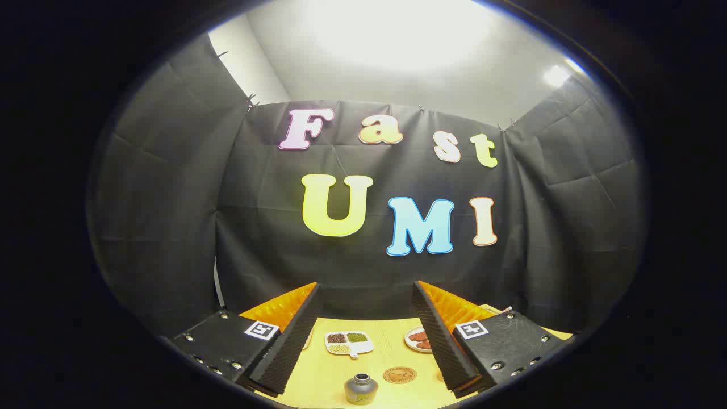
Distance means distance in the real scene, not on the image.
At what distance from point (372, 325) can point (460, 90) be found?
2344 mm

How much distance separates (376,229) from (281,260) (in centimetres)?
42.6

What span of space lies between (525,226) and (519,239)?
0.330ft

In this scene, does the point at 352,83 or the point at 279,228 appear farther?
the point at 352,83

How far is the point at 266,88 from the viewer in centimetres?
122.4

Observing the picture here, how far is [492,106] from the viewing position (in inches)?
55.40

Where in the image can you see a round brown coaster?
(399,375)

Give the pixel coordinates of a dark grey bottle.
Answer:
(361, 388)

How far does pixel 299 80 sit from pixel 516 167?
235.8cm

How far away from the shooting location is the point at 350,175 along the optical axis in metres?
0.802

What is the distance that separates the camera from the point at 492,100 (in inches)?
53.15

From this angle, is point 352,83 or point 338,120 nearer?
point 338,120

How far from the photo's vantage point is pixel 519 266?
80.7 centimetres

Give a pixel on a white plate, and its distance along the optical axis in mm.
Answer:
(419, 339), 424 mm

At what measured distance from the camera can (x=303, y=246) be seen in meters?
0.715

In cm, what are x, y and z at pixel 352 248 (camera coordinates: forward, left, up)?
(74.0, 6.5, -17.0)

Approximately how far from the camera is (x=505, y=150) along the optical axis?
3.199ft

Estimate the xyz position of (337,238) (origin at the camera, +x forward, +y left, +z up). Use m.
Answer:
(0.739, 0.130, -0.122)

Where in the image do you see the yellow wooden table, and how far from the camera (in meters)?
(385, 346), 0.411 meters

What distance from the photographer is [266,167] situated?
76.0 cm
